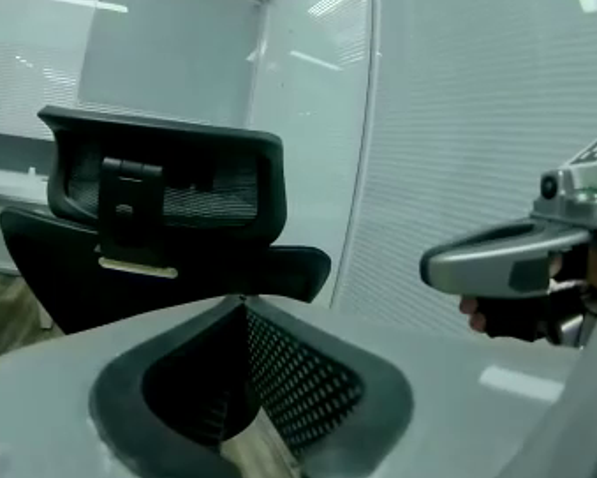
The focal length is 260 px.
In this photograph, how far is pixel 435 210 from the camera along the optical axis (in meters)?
0.791

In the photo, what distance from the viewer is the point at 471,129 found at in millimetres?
670

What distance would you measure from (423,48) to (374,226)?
638 mm

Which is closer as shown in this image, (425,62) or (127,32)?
(425,62)

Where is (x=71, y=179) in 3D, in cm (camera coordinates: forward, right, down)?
(26.2, -29.2, -6.3)

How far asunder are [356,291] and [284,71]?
1280mm

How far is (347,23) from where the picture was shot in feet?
3.157

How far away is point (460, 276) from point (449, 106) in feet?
2.551

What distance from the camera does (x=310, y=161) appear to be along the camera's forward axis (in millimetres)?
1254

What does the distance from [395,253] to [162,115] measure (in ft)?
5.337

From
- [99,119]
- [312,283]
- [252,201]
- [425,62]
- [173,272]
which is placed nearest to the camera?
[99,119]

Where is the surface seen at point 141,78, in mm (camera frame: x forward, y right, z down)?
(1342, -1027, -1039)

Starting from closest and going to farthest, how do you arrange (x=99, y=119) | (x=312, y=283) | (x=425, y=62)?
(x=99, y=119)
(x=312, y=283)
(x=425, y=62)

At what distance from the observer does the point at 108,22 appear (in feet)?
3.510

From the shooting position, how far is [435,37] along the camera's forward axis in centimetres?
68.3

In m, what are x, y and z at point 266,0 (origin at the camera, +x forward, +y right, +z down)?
(1.543, -0.168, -1.837)

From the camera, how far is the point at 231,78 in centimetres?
167.0

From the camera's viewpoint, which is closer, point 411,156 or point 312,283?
point 312,283

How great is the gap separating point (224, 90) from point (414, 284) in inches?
67.52

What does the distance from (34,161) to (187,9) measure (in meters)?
1.534

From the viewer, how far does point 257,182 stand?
32.7 centimetres

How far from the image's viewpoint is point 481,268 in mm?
140
